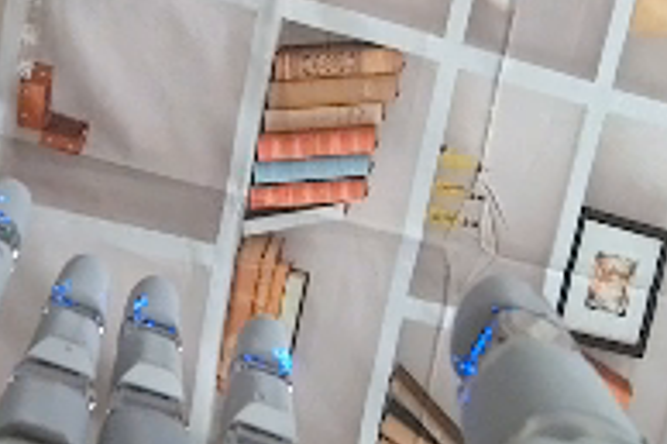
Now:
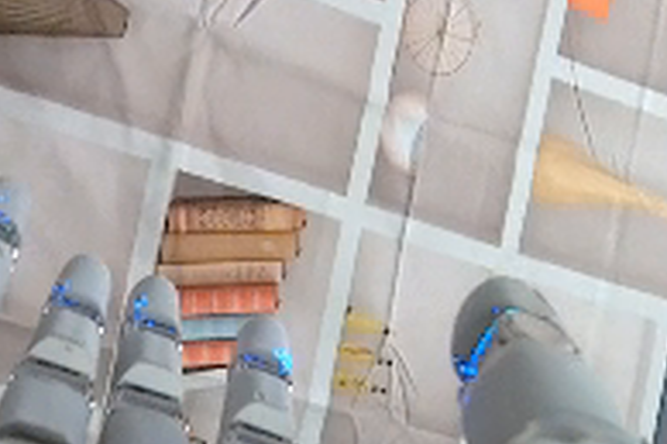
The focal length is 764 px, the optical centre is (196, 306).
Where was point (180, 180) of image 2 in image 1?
[285, 29]
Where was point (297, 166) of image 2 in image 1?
[397, 9]
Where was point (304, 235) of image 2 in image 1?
[402, 77]
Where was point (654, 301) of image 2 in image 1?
out of view
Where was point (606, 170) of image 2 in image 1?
out of view
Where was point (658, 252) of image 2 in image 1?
out of view
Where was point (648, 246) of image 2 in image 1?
out of view
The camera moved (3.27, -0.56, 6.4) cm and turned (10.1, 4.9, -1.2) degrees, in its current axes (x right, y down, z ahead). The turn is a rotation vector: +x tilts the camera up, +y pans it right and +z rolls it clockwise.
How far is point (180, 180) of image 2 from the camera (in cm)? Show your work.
Match in image 1: (285, 29)
Lens distortion: small, but non-square pixels can throw off triangulation
Depth ≈ 57.7 cm
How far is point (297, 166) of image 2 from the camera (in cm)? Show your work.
Match in image 1: (397, 9)
Lens distortion: small, but non-square pixels can throw off triangulation
Depth ≈ 59.6 cm
